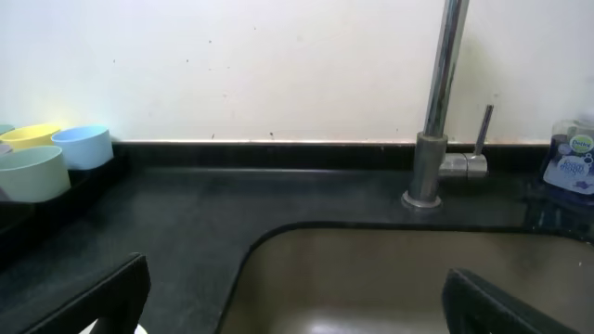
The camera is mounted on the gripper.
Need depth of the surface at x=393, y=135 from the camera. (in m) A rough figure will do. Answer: around 0.49 metres
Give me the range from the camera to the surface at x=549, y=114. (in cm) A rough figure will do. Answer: around 45 centimetres
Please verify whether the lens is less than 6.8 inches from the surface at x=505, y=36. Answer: no
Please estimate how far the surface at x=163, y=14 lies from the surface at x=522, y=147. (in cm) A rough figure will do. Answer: around 58 centimetres
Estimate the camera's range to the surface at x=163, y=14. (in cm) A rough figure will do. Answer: around 44 centimetres
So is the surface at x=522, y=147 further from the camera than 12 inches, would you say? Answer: yes
